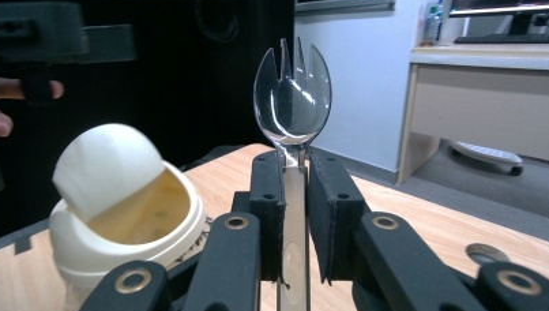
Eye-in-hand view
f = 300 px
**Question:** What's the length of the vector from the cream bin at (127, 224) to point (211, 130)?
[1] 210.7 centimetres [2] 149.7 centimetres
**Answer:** 2

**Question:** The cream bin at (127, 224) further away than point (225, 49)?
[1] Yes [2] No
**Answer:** 2

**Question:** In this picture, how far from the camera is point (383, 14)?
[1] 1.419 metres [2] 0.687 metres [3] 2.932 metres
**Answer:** 1

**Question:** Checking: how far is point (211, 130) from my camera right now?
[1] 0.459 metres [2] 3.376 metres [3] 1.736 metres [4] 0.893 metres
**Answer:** 3

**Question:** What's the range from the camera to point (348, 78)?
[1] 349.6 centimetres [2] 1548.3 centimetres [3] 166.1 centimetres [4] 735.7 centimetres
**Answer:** 3

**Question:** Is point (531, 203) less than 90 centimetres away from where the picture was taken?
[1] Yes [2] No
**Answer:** 2

